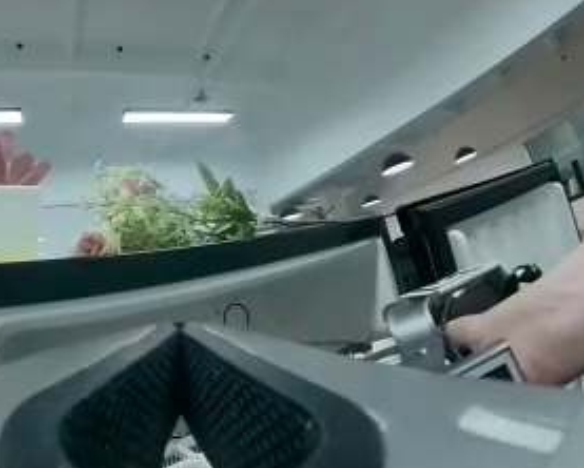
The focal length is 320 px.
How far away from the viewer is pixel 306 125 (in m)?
4.729

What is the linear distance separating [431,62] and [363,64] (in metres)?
0.870

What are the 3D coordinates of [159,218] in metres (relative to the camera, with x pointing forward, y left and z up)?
(0.238, 0.104, 0.011)

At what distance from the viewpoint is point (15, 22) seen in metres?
1.826

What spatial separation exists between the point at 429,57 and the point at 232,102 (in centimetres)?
276.0

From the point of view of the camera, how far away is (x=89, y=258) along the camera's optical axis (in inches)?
5.73

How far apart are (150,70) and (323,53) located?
7.911ft

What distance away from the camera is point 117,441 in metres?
0.074

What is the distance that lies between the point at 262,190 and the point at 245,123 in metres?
1.203

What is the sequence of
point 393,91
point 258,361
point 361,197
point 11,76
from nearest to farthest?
point 258,361 → point 11,76 → point 393,91 → point 361,197

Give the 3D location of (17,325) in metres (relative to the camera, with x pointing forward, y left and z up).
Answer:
(0.116, 0.126, -0.051)

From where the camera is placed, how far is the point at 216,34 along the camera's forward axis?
322.3 cm

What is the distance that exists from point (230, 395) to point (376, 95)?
14.020ft

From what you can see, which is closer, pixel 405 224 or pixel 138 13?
pixel 405 224

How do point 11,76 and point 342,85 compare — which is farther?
point 342,85

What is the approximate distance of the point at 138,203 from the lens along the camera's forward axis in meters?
0.233

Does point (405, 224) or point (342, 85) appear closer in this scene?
point (405, 224)

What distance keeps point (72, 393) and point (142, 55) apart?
4076 mm

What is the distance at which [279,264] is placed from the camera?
0.821 feet

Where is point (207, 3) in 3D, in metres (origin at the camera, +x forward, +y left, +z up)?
(2.727, 0.754, 2.426)

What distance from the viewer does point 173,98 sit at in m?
3.889

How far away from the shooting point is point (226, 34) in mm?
3275

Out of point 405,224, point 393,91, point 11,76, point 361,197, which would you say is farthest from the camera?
point 361,197
